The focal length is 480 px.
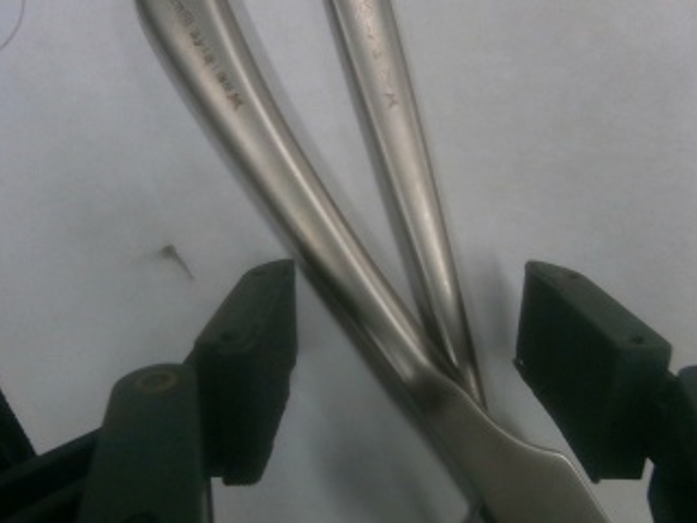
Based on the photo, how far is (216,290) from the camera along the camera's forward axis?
0.108 m

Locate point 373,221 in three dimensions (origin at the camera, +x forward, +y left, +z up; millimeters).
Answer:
(109, -6, 9)

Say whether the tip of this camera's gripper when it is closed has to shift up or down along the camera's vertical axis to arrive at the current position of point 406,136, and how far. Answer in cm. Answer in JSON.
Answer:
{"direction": "up", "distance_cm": 3.5}

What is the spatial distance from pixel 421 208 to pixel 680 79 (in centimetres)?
7.4

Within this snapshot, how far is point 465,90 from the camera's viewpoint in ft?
0.361

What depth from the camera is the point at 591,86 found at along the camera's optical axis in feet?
0.368

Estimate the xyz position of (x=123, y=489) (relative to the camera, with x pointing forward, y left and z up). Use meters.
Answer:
(0.048, 0.022, -0.023)

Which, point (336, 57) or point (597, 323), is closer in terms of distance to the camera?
point (597, 323)

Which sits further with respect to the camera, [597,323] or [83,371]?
[83,371]

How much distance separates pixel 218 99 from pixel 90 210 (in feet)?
0.122

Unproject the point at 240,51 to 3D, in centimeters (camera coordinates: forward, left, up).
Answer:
(10.2, 2.3, 4.5)

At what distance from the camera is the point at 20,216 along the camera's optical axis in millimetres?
104

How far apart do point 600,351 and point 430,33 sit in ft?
0.264

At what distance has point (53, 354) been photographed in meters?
0.105

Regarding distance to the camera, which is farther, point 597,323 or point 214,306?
point 214,306

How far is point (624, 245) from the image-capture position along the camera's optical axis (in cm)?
11.4

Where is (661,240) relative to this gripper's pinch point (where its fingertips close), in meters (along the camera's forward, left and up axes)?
(0.003, -0.065, 0.012)

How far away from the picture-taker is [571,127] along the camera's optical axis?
112 millimetres

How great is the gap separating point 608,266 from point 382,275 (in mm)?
57

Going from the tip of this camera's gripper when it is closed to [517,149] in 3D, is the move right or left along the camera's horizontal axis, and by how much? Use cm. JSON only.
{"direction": "right", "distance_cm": 2.7}

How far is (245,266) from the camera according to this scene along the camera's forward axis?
0.108 meters

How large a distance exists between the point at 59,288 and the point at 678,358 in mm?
148

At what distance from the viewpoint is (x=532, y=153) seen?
112 millimetres

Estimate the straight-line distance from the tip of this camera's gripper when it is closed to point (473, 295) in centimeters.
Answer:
1.7

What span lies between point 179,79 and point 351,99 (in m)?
0.038
